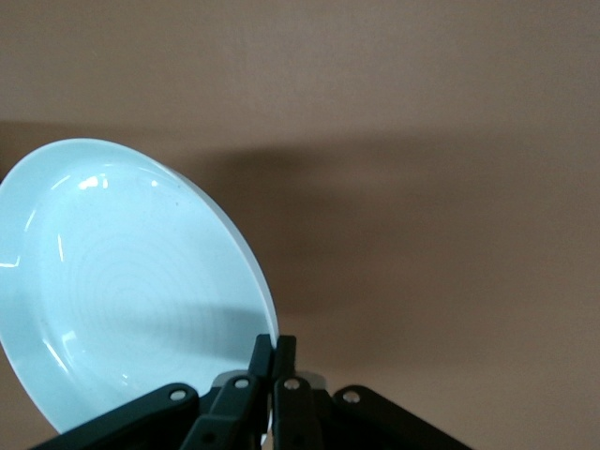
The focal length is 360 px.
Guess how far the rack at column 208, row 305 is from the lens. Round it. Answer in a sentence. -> I'd need a view that shows the rack, and this one doesn't.
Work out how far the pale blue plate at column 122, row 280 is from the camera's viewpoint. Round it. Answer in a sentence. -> The distance from the camera to the pale blue plate at column 122, row 280 is 20 centimetres.
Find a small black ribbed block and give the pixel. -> There isn't a small black ribbed block in this view.
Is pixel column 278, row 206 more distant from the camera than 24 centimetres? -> Yes.
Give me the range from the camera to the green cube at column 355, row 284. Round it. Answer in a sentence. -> I'd need a view that shows the green cube, and this one doesn't.
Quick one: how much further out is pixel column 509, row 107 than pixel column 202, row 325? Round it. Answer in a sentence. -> How much farther pixel column 509, row 107 is than pixel column 202, row 325 from the camera: 16 centimetres.
